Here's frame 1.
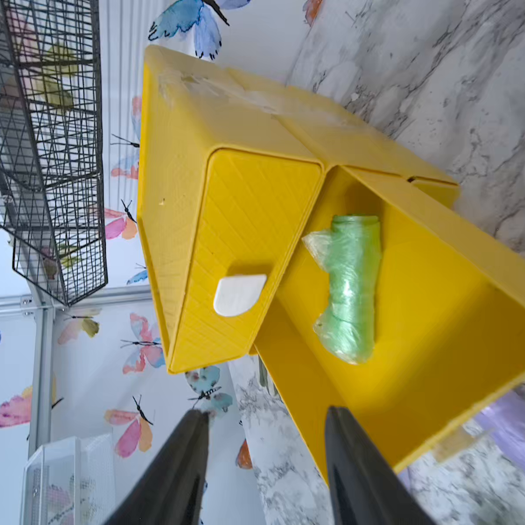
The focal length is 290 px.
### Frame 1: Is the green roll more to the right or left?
right

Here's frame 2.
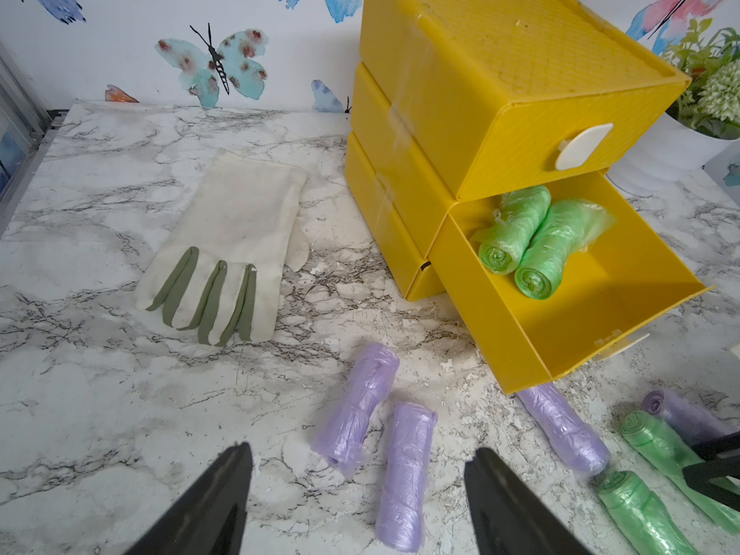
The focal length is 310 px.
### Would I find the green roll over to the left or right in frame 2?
right

